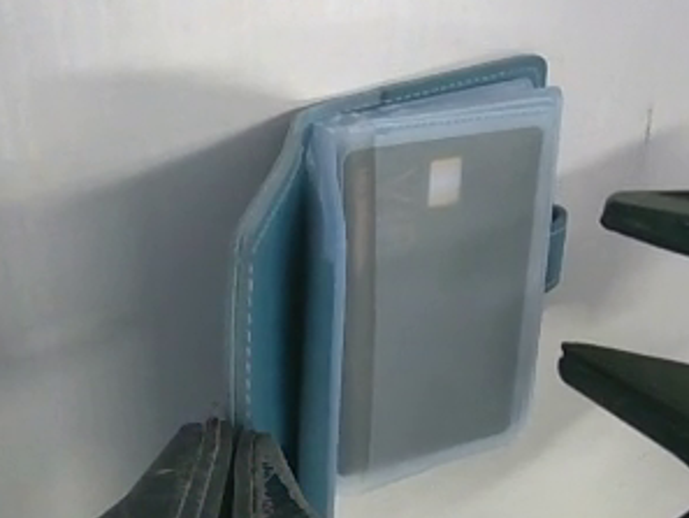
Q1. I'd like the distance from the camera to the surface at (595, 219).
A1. 0.295 metres

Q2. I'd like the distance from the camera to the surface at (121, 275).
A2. 0.186 metres

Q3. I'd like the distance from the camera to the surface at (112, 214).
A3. 0.181 metres

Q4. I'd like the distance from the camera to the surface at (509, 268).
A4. 0.236 metres

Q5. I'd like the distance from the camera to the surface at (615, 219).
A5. 0.246 metres

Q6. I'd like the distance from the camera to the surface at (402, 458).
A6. 0.240 metres

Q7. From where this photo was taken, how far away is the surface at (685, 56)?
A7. 0.302 metres

